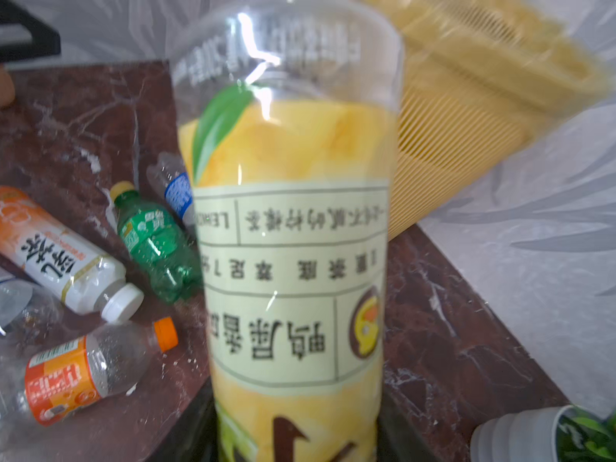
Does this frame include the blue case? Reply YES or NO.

NO

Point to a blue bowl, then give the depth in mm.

No blue bowl visible

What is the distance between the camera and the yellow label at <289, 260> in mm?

55

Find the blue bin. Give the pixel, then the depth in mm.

Can't see any blue bin

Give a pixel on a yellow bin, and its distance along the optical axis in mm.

<469, 100>, 224 mm

